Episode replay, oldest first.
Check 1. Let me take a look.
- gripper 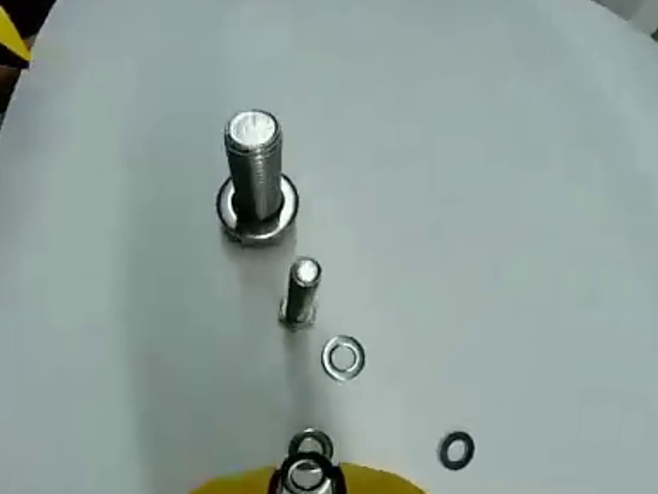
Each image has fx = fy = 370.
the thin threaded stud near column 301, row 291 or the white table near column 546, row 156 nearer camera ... The thin threaded stud
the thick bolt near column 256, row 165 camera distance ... 5 in
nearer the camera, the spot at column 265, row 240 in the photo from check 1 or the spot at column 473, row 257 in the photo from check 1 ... The spot at column 265, row 240 in the photo from check 1
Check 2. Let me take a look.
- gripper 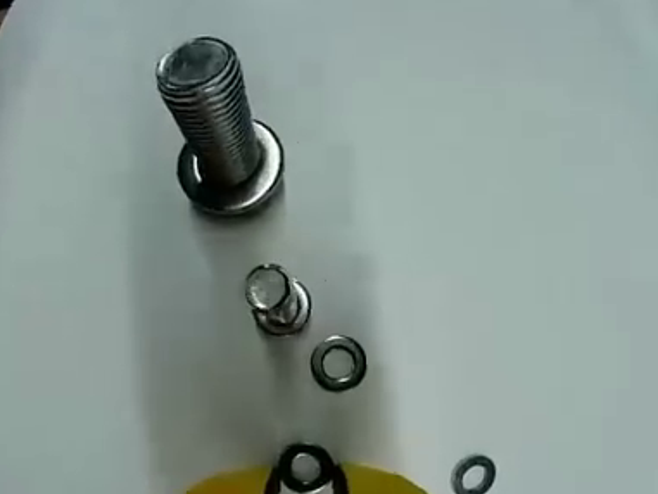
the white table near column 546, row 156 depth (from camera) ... 6 in
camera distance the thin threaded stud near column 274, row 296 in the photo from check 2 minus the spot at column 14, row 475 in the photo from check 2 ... -1 in
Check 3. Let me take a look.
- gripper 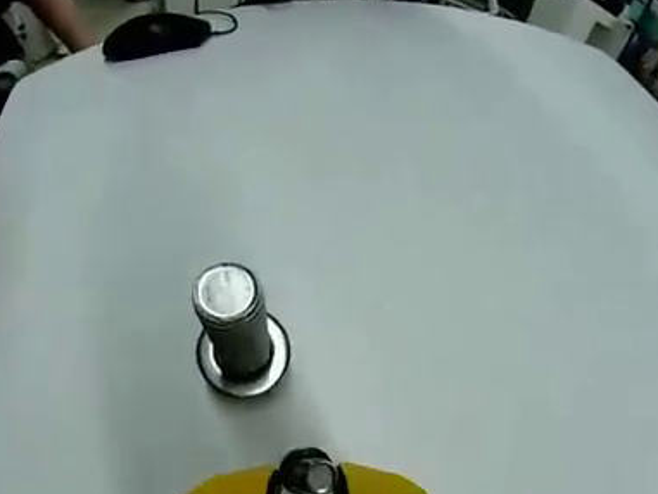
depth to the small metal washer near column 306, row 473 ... 4 in
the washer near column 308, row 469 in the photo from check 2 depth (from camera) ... 4 in
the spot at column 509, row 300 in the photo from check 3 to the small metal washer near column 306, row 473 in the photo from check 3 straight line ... 5 in
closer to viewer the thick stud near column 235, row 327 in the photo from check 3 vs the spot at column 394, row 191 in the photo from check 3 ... The thick stud near column 235, row 327 in the photo from check 3
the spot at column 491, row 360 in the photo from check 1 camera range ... 7 in
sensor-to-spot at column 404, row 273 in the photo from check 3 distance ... 7 in
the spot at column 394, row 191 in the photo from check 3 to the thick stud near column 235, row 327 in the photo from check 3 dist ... 6 in
